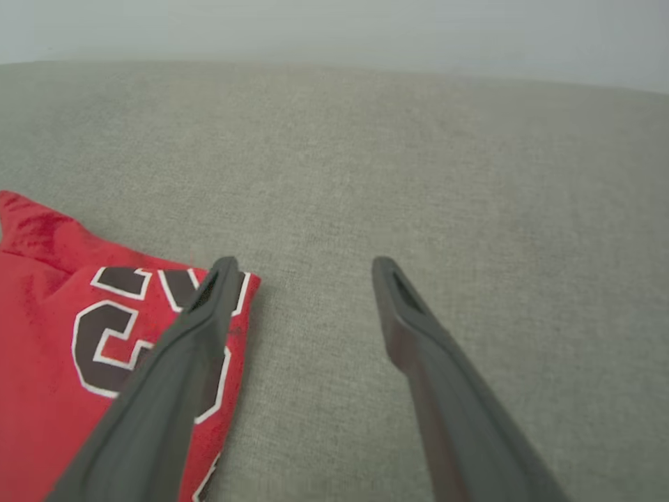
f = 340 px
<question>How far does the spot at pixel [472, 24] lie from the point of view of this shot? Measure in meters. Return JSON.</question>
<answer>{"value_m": 0.457}</answer>
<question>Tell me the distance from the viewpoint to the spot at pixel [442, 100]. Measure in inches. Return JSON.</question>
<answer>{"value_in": 12.9}</answer>
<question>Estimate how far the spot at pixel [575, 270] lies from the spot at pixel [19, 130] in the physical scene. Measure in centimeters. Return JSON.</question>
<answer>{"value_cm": 51.4}</answer>
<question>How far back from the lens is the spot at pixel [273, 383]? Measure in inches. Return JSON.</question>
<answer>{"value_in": 7.4}</answer>
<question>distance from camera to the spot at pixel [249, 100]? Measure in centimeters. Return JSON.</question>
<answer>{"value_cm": 33.5}</answer>
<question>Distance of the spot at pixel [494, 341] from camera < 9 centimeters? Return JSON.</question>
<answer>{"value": false}</answer>
